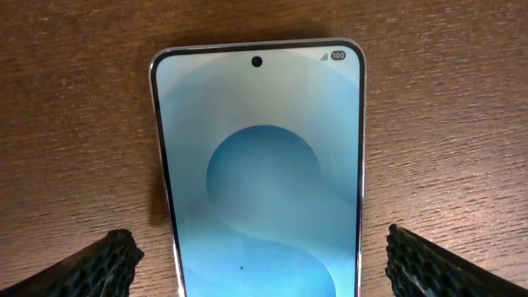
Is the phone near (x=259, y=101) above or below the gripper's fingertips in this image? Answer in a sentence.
In the image, the phone near (x=259, y=101) is above the gripper's fingertips.

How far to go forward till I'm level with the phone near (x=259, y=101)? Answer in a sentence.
The forward offset of the phone near (x=259, y=101) from the gripper's fingertips along the tool axis is 16 mm.

